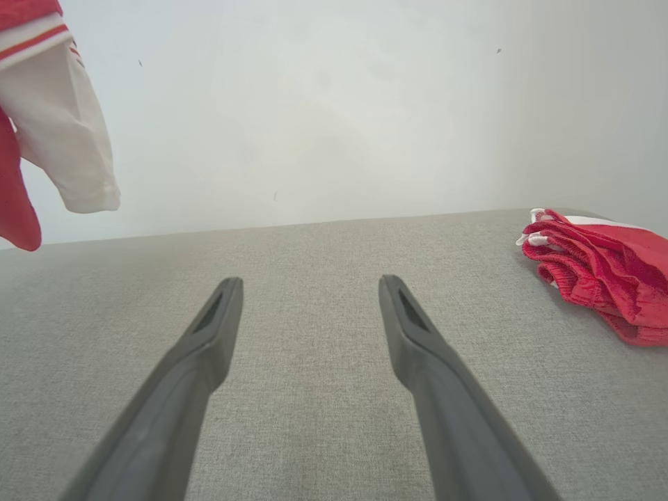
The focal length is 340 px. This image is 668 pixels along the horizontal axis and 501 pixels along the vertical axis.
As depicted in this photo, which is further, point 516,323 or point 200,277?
point 200,277

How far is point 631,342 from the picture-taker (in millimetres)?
235

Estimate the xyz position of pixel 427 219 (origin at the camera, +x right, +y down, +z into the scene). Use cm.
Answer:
(13.0, -4.3, 48.1)

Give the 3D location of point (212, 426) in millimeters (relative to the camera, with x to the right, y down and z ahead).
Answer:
(-78, 113, 209)

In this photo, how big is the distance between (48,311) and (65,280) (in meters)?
0.071

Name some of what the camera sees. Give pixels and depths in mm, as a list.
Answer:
- folded garment (642, 291): 233 mm

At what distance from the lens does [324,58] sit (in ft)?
1.842

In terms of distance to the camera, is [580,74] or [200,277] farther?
[580,74]

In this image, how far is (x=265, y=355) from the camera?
0.255 meters

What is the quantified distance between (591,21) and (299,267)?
1.882 ft

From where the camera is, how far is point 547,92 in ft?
1.856

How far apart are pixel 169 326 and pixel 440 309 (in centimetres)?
23.7

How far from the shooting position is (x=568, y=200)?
2.077 feet

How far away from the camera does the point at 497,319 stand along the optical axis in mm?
273

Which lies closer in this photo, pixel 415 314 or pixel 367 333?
pixel 415 314

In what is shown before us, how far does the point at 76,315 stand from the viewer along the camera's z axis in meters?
0.319

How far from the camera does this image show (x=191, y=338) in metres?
0.083

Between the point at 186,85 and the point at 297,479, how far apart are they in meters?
0.617
